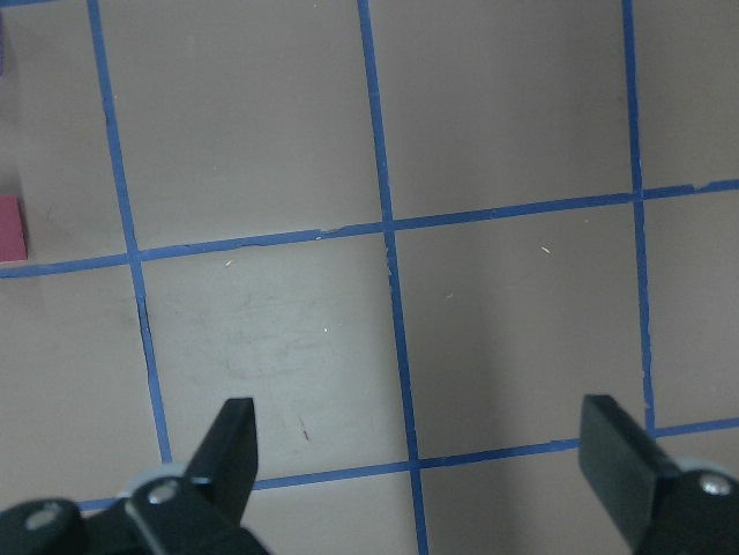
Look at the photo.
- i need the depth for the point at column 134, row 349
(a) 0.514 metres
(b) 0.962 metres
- (a) 0.514 metres
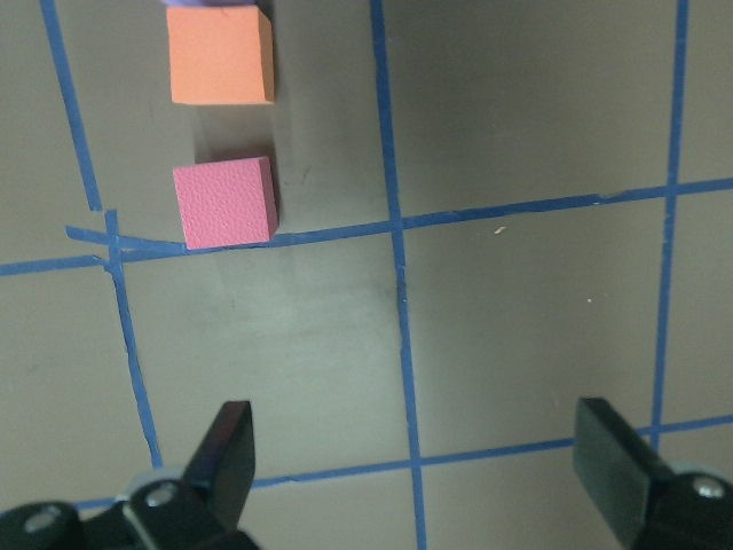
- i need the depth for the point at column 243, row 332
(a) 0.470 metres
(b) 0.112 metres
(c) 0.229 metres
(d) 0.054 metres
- (a) 0.470 metres
